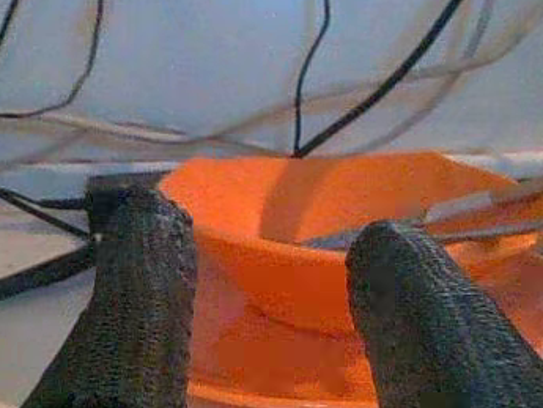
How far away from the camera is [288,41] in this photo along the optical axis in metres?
0.47

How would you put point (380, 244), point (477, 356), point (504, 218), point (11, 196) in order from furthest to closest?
1. point (11, 196)
2. point (504, 218)
3. point (380, 244)
4. point (477, 356)

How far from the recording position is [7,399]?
0.25 m

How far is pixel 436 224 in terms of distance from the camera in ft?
1.06

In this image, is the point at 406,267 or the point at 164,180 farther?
the point at 164,180

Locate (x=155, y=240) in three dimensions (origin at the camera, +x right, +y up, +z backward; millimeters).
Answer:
(-17, -5, -89)

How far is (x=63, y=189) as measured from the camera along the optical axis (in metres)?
0.48

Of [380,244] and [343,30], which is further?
[343,30]

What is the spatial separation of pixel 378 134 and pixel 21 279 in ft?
0.96

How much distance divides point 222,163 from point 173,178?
41 mm

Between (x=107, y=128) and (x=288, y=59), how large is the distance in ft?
0.47

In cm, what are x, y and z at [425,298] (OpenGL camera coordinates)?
(1.9, -1.2, -7.9)

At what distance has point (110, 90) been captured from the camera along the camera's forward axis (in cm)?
47.5

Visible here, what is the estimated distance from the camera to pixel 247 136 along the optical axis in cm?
48.7

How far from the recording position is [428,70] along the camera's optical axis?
0.46m

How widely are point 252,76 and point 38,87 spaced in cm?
16.1

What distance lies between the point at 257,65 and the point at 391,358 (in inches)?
16.19

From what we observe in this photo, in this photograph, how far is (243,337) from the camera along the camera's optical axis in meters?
0.28

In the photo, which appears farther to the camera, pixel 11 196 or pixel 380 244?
pixel 11 196

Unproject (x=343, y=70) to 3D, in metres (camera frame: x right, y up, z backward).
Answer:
(0.053, 0.098, -0.478)

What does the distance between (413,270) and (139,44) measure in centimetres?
42.0

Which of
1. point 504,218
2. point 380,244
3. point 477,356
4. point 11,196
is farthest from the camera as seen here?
point 11,196

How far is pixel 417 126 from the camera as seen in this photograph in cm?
50.8
